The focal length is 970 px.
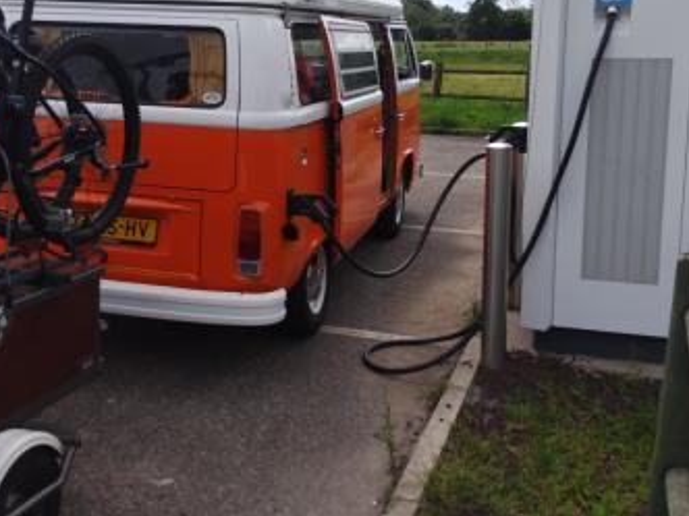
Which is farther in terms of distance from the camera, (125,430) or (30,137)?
(125,430)

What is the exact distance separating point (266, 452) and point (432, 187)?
746 centimetres

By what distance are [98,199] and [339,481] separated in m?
2.00

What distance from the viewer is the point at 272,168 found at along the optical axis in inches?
201

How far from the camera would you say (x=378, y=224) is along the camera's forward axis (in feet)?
28.9

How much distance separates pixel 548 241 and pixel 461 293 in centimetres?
201

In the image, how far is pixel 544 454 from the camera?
4.35 meters

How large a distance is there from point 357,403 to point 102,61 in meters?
2.19

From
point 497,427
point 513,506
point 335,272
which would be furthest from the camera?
point 335,272

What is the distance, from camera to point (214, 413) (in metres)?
5.01

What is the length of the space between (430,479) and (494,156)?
72.3 inches

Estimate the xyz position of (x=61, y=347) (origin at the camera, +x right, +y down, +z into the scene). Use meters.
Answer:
(-1.14, 0.36, 3.92)

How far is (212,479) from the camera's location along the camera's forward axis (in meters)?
4.32

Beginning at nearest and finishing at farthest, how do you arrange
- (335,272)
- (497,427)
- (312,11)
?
(497,427), (312,11), (335,272)

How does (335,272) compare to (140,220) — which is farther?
(335,272)

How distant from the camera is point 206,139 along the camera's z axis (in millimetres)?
5069

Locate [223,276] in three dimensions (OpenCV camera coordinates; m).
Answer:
(-0.64, 0.10, 5.10)

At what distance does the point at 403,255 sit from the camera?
8436 millimetres

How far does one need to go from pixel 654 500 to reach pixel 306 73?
10.6ft

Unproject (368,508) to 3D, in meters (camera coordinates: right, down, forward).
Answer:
(0.09, 1.03, 4.10)

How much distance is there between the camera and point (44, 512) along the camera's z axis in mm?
3628

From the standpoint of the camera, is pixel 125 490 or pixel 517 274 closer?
pixel 125 490

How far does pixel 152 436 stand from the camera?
4.73m
